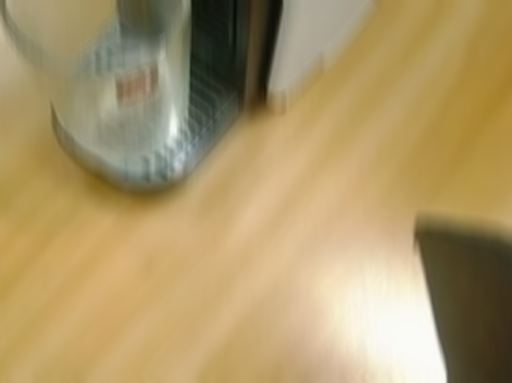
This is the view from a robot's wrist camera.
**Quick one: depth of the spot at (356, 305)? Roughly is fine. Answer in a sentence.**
Along the camera's viewing axis, the spot at (356, 305) is 11 in out.

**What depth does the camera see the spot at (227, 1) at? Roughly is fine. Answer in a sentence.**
The spot at (227, 1) appears at a camera distance of 10 in.

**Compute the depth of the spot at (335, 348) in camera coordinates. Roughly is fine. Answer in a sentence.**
The camera is separated from the spot at (335, 348) by 11 in.

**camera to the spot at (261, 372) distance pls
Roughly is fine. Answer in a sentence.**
The distance between the lens and the spot at (261, 372) is 11 in.

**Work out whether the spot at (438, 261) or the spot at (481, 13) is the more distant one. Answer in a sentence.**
Depth comparison of the spot at (438, 261) and the spot at (481, 13): the farther is the spot at (481, 13).

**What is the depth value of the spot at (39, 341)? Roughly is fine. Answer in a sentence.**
The spot at (39, 341) is at a depth of 10 in.

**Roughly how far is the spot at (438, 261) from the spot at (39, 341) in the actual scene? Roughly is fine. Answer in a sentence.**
A string stretched from the spot at (438, 261) to the spot at (39, 341) would measure 9 in.

